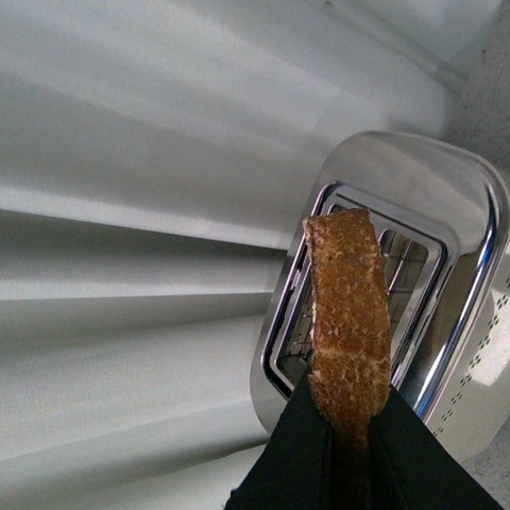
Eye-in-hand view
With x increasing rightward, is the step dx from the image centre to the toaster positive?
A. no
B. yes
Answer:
B.
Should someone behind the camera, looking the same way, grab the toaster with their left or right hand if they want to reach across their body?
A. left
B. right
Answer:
A.
